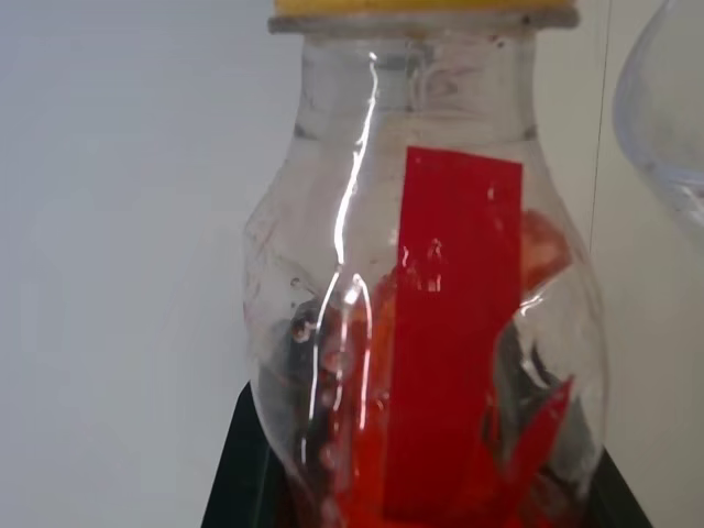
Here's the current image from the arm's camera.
Find the distance between the spot at pixel 585,57 and the camera. Measure in millimetres. Format: JSON
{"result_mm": 282}
How far apart are the spot at pixel 594,205 and the spot at pixel 598,176 in real space, point to point, in millimetres? Format: JSON
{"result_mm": 20}
Please determine how far apart the spot at pixel 265,450 and the spot at pixel 246,403 are. Measure in millimetres. Format: JSON
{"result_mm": 10}
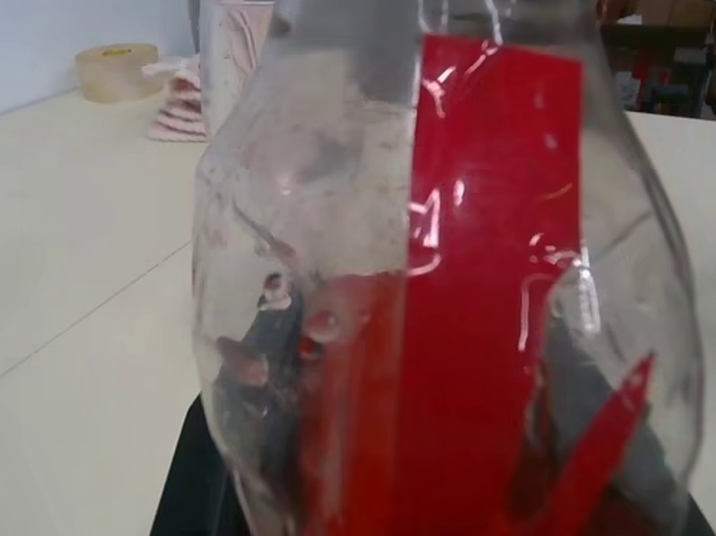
Find the distance between the spot at pixel 36,395 and the camera. Measure in millimetres. Format: JSON
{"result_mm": 295}
How far apart are the spot at pixel 46,315 and the spot at pixel 196,464 in real space, point to point, in millimetres? Format: JSON
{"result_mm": 336}
Please determine how far apart the spot at pixel 61,341 and the spot at pixel 36,395 are. Measure in millimetres. Format: JSON
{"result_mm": 43}
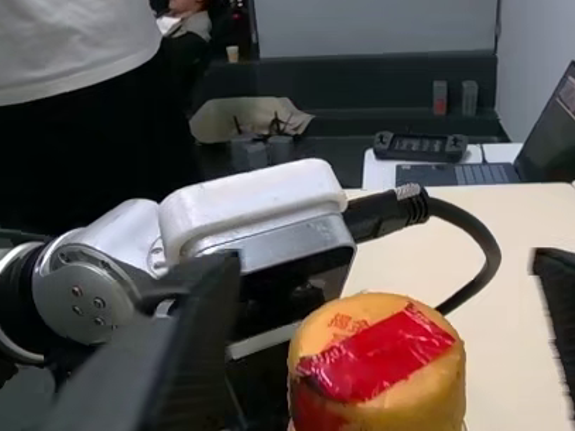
Find the distance between the spot at pixel 397,146 and the camera. Measure in millimetres. Format: JSON
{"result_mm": 1247}
How far apart are the spot at pixel 171,317 and the spot at pixel 120,346 in real space, point to point, in millimetres? Format: JSON
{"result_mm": 8}
Please determine how far apart the spot at pixel 384,166 and the spot at pixel 482,164 are. Measure in millimetres. Format: JSON
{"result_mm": 218}
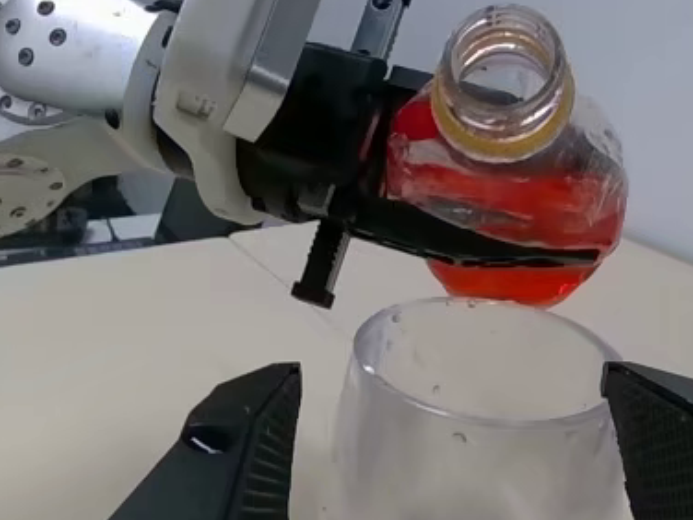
Find the distance between the spot at pixel 46,30 and the camera. Measure in millimetres. Format: JSON
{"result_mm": 243}
How far apart are the spot at pixel 118,153 and the spot at pixel 211,58 in real space, point to point, in millimetres? Format: JSON
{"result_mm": 101}
Please determine how far apart the spot at pixel 46,30 and the spot at pixel 338,61 are. Measure in millimetres. Format: JSON
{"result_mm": 99}
